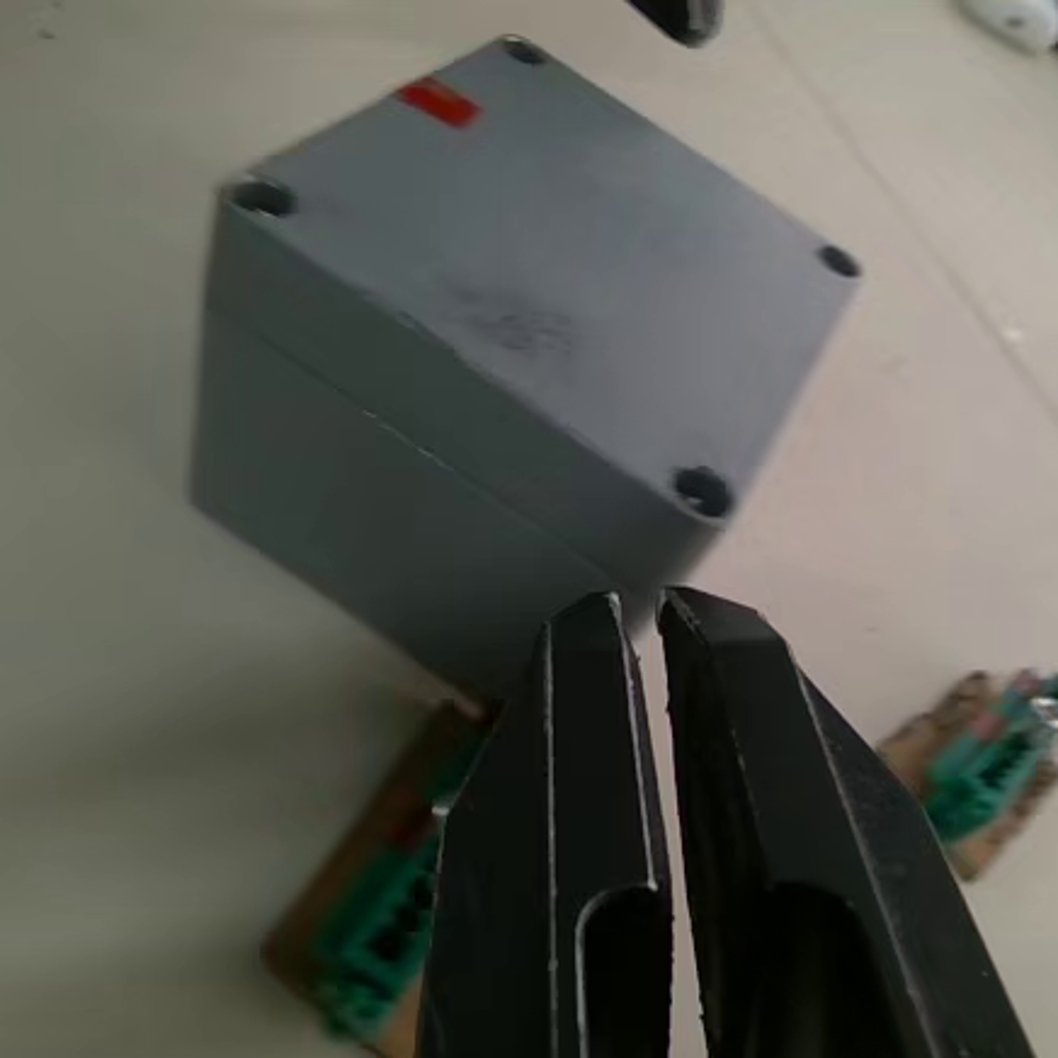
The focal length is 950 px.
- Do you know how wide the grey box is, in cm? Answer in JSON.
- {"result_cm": 6.7}
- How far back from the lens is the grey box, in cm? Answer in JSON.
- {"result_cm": 10.8}
